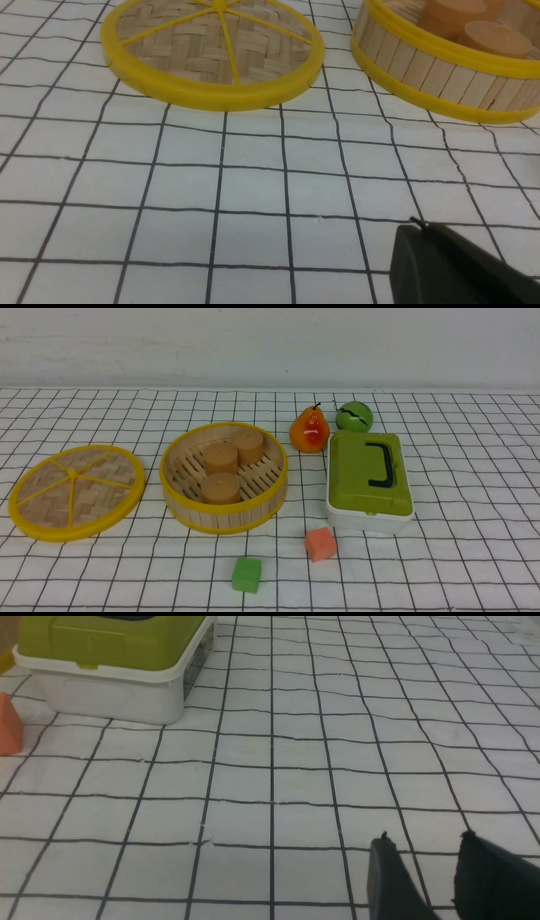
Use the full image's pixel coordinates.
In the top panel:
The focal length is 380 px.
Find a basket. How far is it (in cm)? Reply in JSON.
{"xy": [439, 80], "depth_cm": 36.0}
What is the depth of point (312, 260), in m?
0.246
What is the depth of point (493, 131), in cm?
37.3
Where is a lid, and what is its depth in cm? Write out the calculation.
Location: (211, 54)
Edges: (105, 55), (324, 55)
Size in the image = 324 - 105 = 219 px
Real size ≈ 21.4 cm
Distance from the camera = focal length * real size / size in the image = 380 * 21.4 / 219 = 37.1 cm
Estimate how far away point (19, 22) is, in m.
0.394
